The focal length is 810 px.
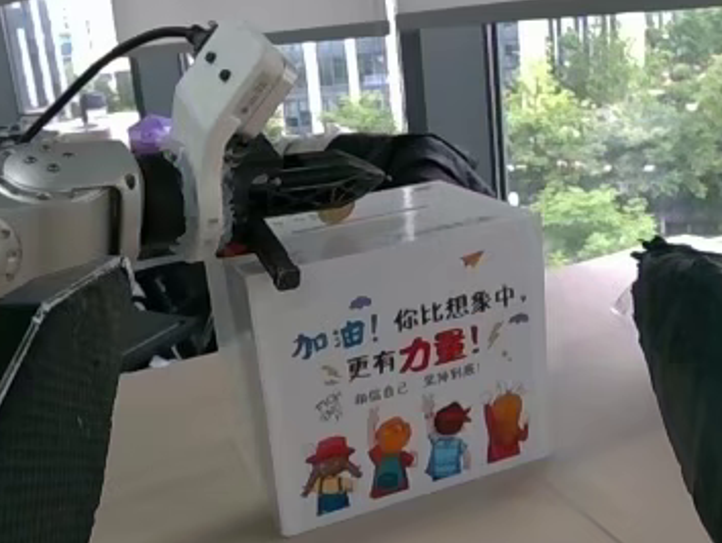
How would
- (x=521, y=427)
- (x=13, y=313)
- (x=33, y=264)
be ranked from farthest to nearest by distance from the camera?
(x=521, y=427) → (x=33, y=264) → (x=13, y=313)

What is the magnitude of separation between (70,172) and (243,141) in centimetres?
7.7

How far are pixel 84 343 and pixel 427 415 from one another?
13.28 inches

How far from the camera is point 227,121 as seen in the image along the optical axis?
33.6 centimetres

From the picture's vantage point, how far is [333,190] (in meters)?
0.412

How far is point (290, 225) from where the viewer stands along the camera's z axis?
422mm

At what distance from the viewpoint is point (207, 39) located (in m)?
0.347

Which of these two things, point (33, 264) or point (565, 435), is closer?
point (33, 264)

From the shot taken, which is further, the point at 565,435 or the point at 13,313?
the point at 565,435

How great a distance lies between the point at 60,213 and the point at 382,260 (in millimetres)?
149

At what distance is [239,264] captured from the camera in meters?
0.376

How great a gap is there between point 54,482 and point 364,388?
0.324m

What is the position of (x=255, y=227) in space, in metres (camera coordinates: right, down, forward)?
(-0.049, -0.020, 0.377)

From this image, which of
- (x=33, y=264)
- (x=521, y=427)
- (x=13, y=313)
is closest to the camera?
(x=13, y=313)

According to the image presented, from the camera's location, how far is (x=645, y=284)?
102 mm

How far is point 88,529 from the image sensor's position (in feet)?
0.270

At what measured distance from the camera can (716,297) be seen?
0.086m

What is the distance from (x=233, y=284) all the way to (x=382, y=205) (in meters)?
0.114

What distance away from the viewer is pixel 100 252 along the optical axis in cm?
34.1

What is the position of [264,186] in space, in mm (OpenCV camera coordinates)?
(-46, -39, 378)

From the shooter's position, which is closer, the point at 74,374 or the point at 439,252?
the point at 74,374

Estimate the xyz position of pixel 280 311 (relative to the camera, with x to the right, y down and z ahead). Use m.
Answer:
(-0.037, 0.018, 0.371)
